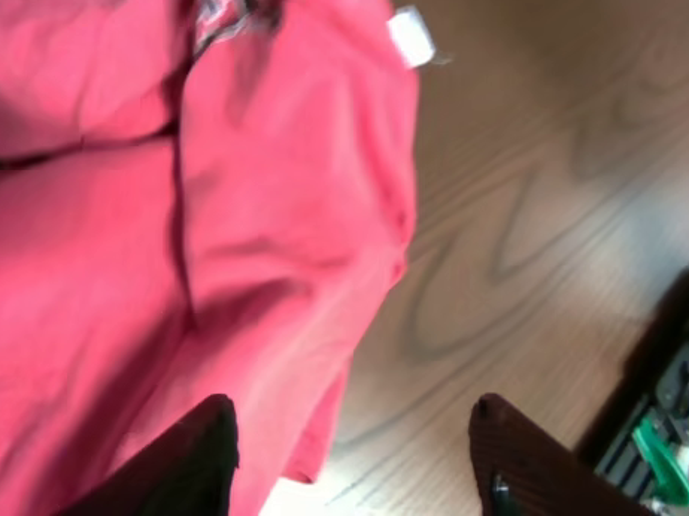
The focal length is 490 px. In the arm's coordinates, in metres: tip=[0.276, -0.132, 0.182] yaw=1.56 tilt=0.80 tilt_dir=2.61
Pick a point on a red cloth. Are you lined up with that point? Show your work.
Red cloth: at (126, 278)
Going straight down, the gripper lands at: (203, 379)
Offset right in the picture ≈ -0.038 m
Offset up in the picture ≈ 0.051 m
Picture right, in the arm's axes = (cos(yaw), sin(yaw)) = (cos(1.56), sin(1.56)) = (0.011, 1.000)
Picture up, in the arm's axes = (-sin(yaw), cos(yaw)) = (-1.000, 0.011)
Move = offset right × picture right + offset up × picture up = -0.038 × (0.011, 1.000) + 0.051 × (-1.000, 0.011) = (-0.051, -0.037) m
Target = tip + move = (0.276, -0.132) + (-0.051, -0.037) = (0.225, -0.169) m
Length of the move = √((-0.051)² + (-0.037)²) = 0.063 m
Lined up (within 0.02 m)? 0.063 ≥ 0.02, so no
